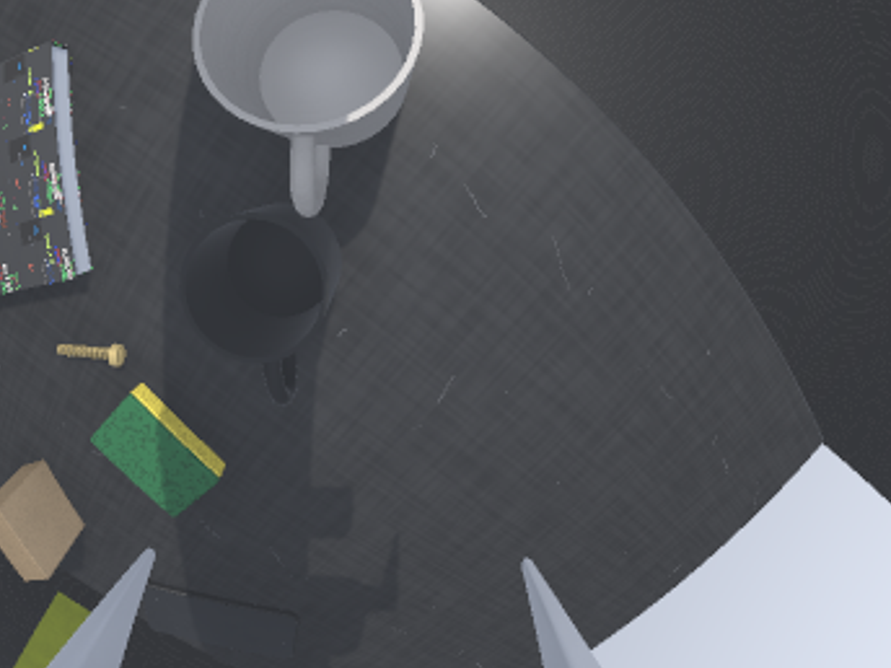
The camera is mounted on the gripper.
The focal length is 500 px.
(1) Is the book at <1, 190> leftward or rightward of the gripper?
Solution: Left.
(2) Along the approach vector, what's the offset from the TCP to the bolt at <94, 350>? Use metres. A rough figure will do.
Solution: Approx. 0.19 m.
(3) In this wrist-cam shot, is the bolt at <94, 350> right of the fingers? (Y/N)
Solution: N.
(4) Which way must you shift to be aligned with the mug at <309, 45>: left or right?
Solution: Left.
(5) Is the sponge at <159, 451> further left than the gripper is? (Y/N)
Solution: Y.
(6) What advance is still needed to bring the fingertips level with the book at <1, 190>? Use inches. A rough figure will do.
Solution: Approx. 7 in.
